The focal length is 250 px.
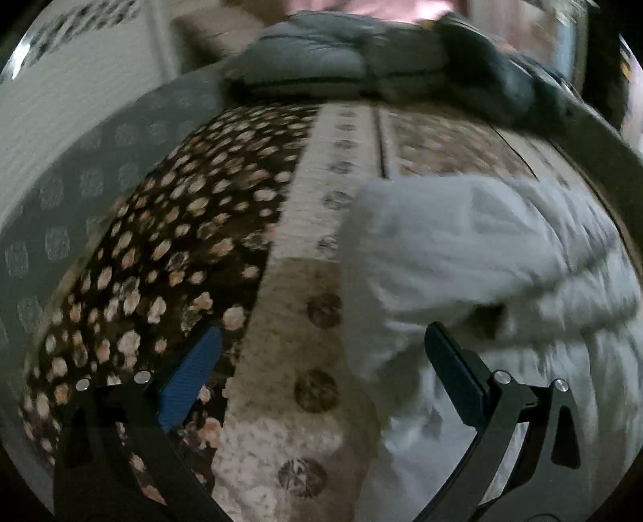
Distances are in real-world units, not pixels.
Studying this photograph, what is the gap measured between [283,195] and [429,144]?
37.7 centimetres

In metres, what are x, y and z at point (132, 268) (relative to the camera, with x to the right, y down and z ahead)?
(-0.347, 0.021, 0.359)

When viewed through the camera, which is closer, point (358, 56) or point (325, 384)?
point (325, 384)

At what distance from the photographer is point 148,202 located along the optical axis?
1.547 ft

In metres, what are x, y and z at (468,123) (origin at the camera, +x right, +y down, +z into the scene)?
(0.474, -0.426, 0.610)

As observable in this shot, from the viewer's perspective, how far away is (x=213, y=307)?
30.8 centimetres

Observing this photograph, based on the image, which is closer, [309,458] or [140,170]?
[309,458]

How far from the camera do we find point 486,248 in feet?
0.518

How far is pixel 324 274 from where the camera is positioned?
32.9cm

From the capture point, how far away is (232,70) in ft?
2.651

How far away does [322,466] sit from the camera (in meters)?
0.179

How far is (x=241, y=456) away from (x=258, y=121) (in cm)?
83.2

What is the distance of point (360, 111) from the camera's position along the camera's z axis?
0.684 metres

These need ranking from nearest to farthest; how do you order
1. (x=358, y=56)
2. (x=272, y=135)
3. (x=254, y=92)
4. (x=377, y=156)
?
(x=377, y=156) < (x=272, y=135) < (x=358, y=56) < (x=254, y=92)

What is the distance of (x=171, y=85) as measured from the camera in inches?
23.51

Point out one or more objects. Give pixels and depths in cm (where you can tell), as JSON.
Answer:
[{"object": "bed cover", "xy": [289, 305], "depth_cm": 30.4}, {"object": "white garment", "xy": [482, 257]}]

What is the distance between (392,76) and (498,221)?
81.1 cm

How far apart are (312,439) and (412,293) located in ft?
0.581
